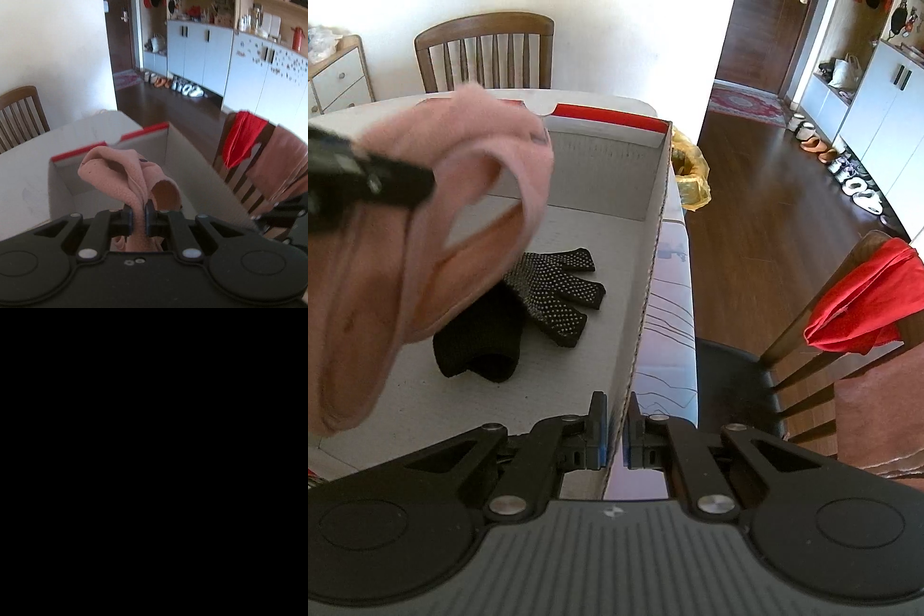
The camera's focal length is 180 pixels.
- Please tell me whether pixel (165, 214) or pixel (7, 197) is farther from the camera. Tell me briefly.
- Pixel (7, 197) is further.
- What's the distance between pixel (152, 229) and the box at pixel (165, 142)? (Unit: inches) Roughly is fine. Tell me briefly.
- Looks like 9 inches.
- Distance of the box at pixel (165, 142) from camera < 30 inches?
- yes
